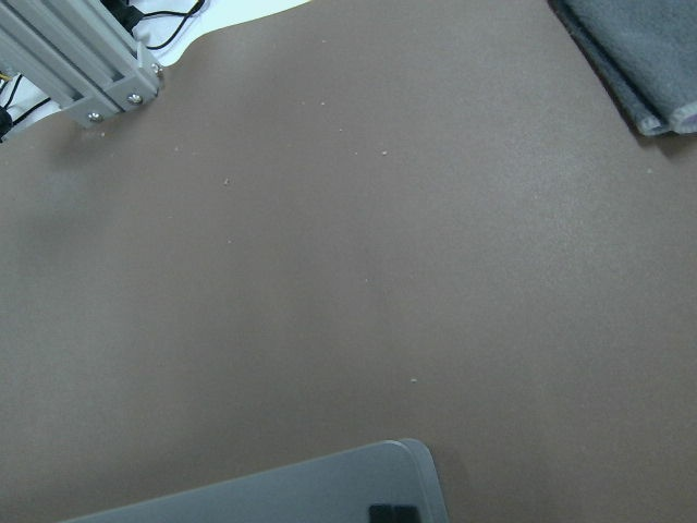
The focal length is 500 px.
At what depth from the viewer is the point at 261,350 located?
0.26 m

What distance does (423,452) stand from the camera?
206mm

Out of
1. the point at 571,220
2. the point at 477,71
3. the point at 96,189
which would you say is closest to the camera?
the point at 571,220

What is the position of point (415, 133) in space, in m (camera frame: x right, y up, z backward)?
(0.036, 0.069, -0.277)

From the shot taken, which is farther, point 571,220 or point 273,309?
point 273,309

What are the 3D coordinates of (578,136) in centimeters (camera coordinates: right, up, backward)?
(11.2, 6.0, -24.5)

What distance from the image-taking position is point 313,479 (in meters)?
0.21

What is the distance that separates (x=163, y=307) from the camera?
0.29m

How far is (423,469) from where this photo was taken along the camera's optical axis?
20.4cm

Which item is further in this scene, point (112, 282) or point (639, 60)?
point (112, 282)

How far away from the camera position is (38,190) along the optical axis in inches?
14.26

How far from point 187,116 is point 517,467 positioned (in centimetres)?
28.9

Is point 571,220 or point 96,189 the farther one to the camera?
point 96,189

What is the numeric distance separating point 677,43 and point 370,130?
0.505 feet

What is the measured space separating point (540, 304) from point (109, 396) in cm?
22.9

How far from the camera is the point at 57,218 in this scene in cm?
34.5

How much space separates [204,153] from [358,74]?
11.0 cm

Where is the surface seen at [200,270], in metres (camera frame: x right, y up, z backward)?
(-0.085, -0.006, -0.288)

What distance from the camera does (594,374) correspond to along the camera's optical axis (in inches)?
8.03

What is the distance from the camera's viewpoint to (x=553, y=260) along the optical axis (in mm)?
226

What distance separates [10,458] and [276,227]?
19.8cm

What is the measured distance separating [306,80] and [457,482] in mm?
244

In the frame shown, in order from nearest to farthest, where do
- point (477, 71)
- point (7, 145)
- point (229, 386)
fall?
point (229, 386), point (477, 71), point (7, 145)
